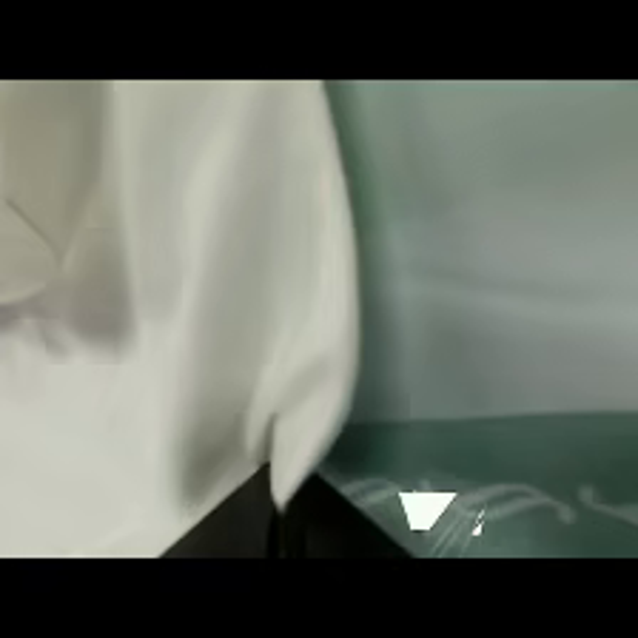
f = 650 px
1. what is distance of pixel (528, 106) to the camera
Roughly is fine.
About 10 cm.
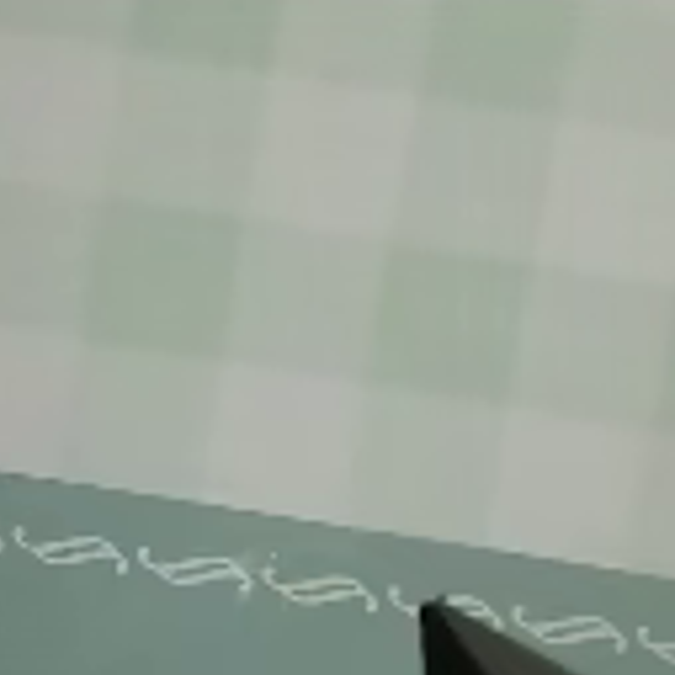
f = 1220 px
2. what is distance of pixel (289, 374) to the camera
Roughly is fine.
About 35 cm.
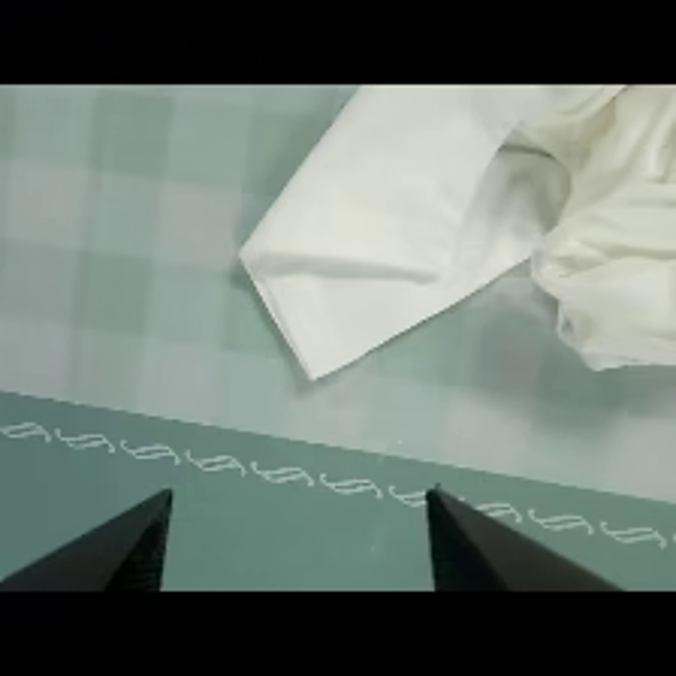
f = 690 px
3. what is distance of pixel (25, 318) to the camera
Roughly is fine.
About 37 cm.
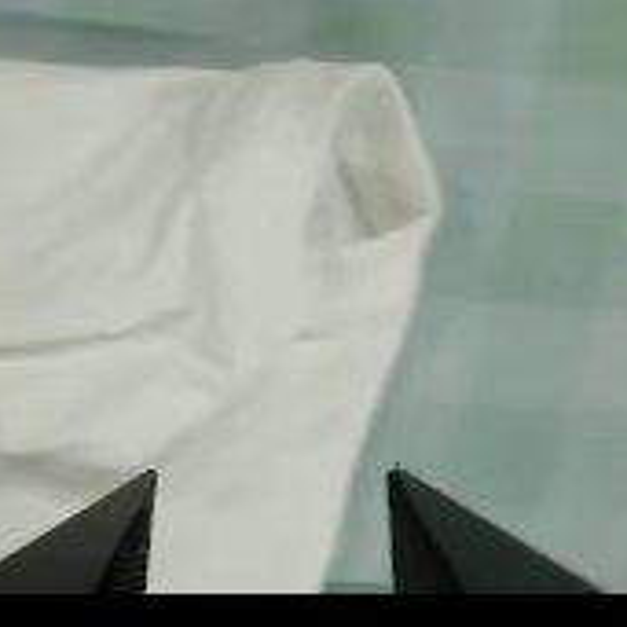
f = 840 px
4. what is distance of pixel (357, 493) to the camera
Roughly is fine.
About 34 cm.
